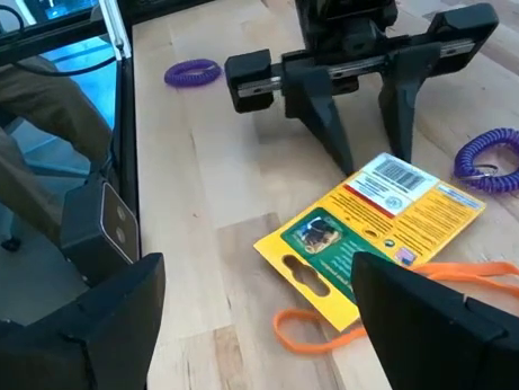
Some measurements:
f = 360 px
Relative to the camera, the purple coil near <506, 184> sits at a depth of 21.6 cm.
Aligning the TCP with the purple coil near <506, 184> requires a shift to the right.
